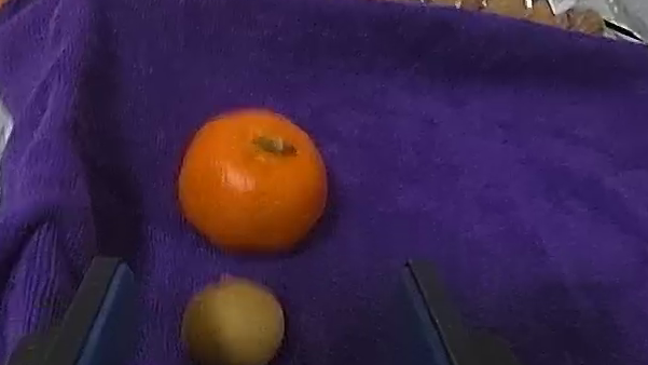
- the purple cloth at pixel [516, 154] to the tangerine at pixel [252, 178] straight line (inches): 5.3
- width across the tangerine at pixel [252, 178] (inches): 1.6
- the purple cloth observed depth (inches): 10.2
